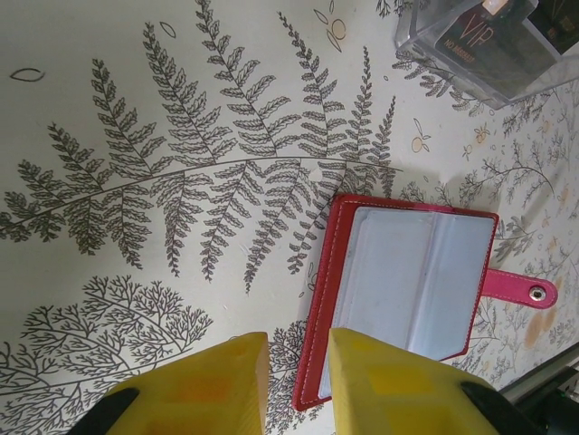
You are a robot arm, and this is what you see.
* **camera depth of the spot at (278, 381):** 0.16 m.
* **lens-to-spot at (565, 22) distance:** 0.17 m.
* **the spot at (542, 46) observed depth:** 0.17 m.
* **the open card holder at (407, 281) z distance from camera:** 0.19 m.
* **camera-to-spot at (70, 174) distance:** 0.10 m.
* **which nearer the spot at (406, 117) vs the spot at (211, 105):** The spot at (211, 105).
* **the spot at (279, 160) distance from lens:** 0.14 m.
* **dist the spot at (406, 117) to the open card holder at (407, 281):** 0.08 m.
